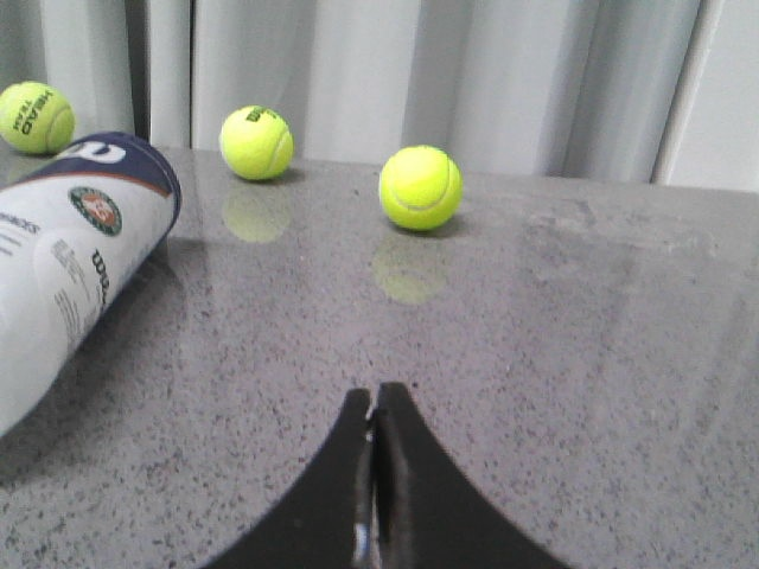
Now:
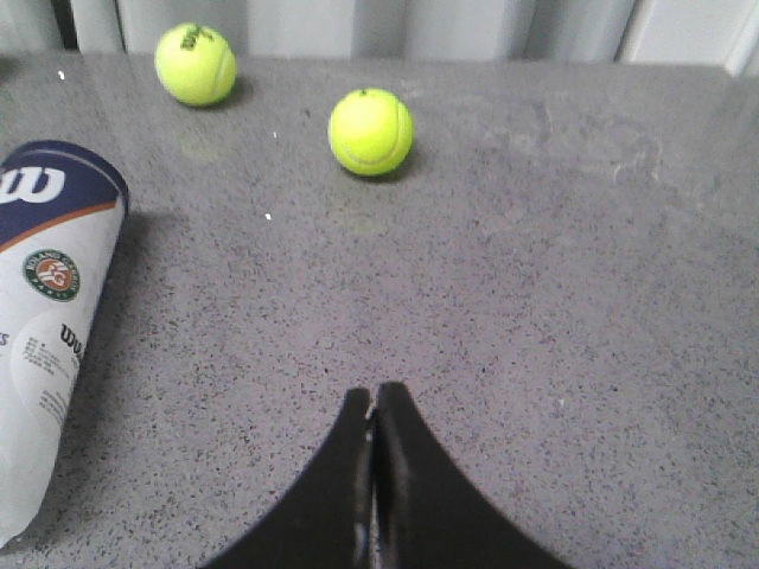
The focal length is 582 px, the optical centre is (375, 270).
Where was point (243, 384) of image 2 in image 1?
[276, 365]
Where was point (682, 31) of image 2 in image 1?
[714, 157]
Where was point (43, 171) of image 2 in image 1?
[106, 145]
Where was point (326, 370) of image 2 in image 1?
[371, 362]
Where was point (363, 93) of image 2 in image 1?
[415, 149]
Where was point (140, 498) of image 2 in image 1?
[140, 450]
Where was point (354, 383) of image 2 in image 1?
[402, 375]
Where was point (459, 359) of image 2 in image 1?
[524, 367]
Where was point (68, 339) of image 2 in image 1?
[98, 265]
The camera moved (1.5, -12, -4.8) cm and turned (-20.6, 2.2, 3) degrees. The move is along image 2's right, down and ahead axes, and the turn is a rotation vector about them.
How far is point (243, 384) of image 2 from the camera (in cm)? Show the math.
Match in image 1: (276, 365)
Lens distortion: small
Without the rotation = (276, 365) rotated by (20.6, -2.2, -3) degrees = (252, 159)
Parallax in y = 159 - 384 = -225 px
Pixels from centre = 159 - 270 = -111 px
Depth = (focal length * move down - pixels from centre * move ahead) / parallax = (582 * (-12) - (-111) * (-4.8)) / (-225) = (-6984 - 532.8) / (-225) = -7516.8 / (-225) = 33.4 cm
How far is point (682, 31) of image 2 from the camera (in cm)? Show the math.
Match in image 1: (714, 157)
Lens distortion: small
Without the rotation = (714, 157) rotated by (20.6, -2.2, -3) degrees = (721, -103)
Parallax in y = -103 - 31 = -134 px
Pixels from centre = -103 - 270 = -373 px
Depth = (focal length * move down - pixels from centre * move ahead) / parallax = (582 * (-12) - (-373) * (-4.8)) / (-134) = (-6984 - 1790.4) / (-134) = -8774.4 / (-134) = 65.5 cm
